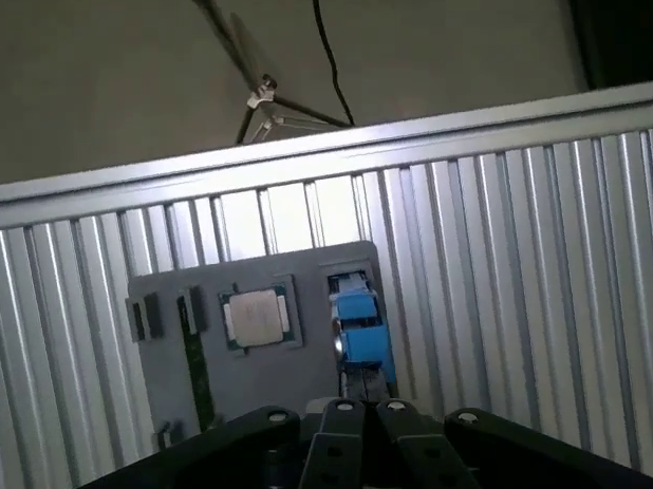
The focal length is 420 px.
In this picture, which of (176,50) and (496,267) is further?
(176,50)

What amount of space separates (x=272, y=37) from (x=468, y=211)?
38.85 inches

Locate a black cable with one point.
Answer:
(328, 48)

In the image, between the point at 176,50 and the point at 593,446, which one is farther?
the point at 176,50

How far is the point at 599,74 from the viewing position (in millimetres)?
1065

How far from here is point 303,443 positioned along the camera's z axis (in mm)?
96

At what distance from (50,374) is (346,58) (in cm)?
103.5

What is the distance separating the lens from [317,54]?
113.2cm

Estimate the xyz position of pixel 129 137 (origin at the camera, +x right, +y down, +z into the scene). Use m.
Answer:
(-0.540, -0.292, 1.146)

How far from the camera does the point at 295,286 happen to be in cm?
34.0

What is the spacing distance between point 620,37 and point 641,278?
100.6 centimetres

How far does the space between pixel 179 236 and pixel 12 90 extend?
1.189m

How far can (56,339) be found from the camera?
351mm

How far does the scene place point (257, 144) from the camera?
1.139ft

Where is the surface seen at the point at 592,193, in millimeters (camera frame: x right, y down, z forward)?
(221, -42, 346)

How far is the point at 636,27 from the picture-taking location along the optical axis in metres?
1.040

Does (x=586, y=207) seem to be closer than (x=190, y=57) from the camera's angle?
Yes

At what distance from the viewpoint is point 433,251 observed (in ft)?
1.133
